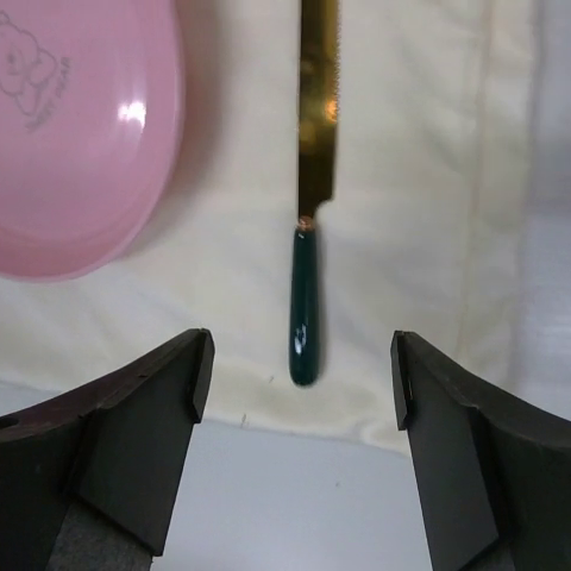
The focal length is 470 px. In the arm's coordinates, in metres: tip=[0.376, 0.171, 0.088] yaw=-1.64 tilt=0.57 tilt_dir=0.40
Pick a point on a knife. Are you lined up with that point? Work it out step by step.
Knife: pixel (307, 309)
Spot straight below the gripper: (348, 273)
Error right in the image ≈ -0.018 m
Error up in the image ≈ -0.018 m
Image right, in the arm's axes = (cos(yaw), sin(yaw)) = (cos(-1.64), sin(-1.64)) = (-0.069, -0.998)
Image up, in the arm's axes = (-sin(yaw), cos(yaw)) = (0.998, -0.069)
Move = error right * image right + error up * image up = -0.018 * (-0.069, -0.998) + (-0.018) * (0.998, -0.069) = (-0.017, 0.019) m
New position = tip + move = (0.376, 0.171) + (-0.017, 0.019) = (0.359, 0.190) m
Length of the move = sqrt((-0.017)^2 + 0.019^2) = 0.025 m
Lined up (within 0.02 m)? 0.025 >= 0.02, so no
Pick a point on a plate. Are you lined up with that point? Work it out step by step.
Plate: pixel (48, 130)
Spot straight below the gripper: (348, 273)
Error right in the image ≈ -0.146 m
Error up in the image ≈ 0.059 m
Image right, in the arm's axes = (cos(yaw), sin(yaw)) = (cos(-1.64), sin(-1.64)) = (-0.069, -0.998)
Image up, in the arm's axes = (-sin(yaw), cos(yaw)) = (0.998, -0.069)
Move = error right * image right + error up * image up = -0.146 * (-0.069, -0.998) + 0.059 * (0.998, -0.069) = (0.069, 0.142) m
New position = tip + move = (0.376, 0.171) + (0.069, 0.142) = (0.445, 0.313) m
Length of the move = sqrt(0.069^2 + 0.142^2) = 0.158 m
Lined up (within 0.02 m)? 0.158 >= 0.02, so no
